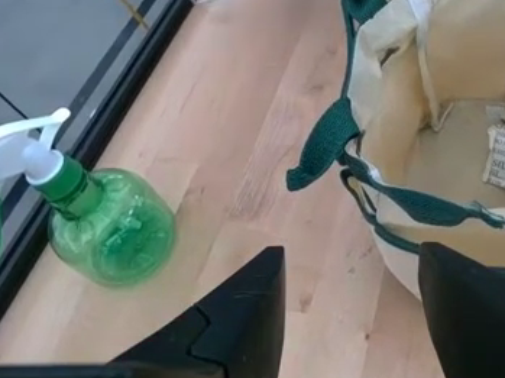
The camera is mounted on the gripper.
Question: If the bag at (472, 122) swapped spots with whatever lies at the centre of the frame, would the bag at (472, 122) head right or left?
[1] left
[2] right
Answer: [1] left

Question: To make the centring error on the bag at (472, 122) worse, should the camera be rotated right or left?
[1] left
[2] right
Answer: [1] left

